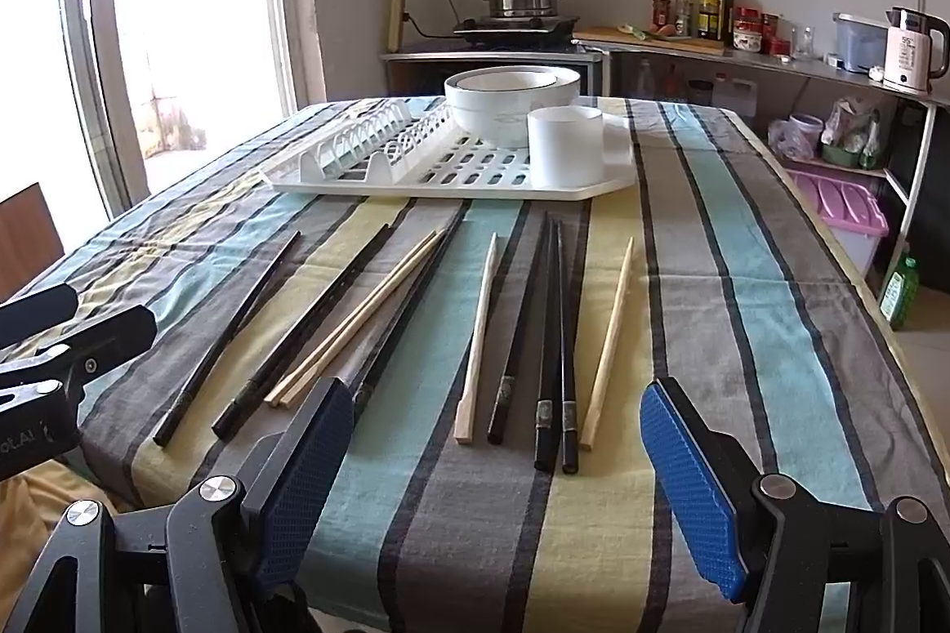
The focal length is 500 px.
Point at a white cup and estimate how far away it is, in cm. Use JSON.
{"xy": [566, 139], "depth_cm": 41.3}
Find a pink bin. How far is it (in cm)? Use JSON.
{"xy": [843, 206], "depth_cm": 126.0}
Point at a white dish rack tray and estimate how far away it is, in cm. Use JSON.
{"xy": [430, 165], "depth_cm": 52.1}
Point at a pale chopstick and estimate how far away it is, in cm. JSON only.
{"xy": [625, 272], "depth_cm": 33.0}
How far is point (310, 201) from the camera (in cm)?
46.8
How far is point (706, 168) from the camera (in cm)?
50.3
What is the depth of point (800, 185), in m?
1.393
